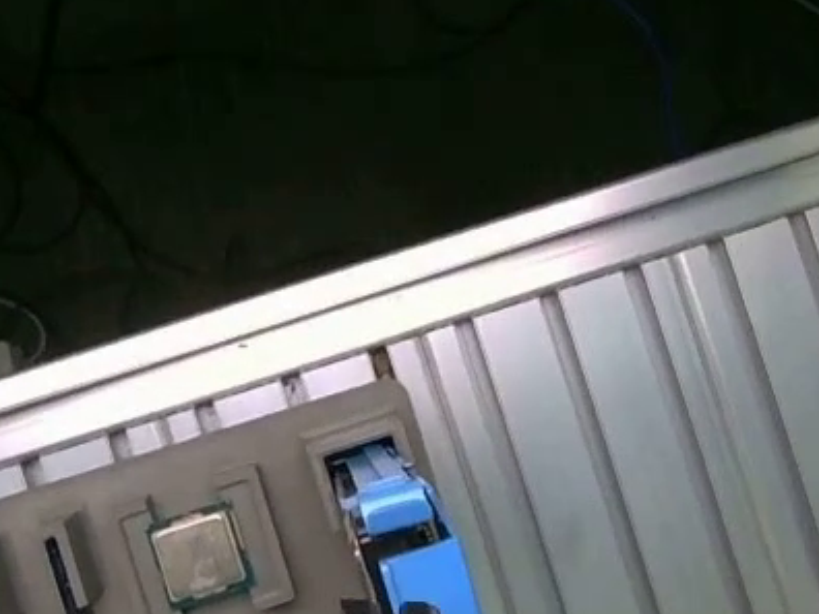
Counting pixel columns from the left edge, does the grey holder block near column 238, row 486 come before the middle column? yes
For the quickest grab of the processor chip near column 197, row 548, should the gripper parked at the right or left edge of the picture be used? left
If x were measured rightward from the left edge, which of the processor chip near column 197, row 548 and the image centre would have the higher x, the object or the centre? the centre
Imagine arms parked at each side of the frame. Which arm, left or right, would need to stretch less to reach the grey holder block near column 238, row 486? left
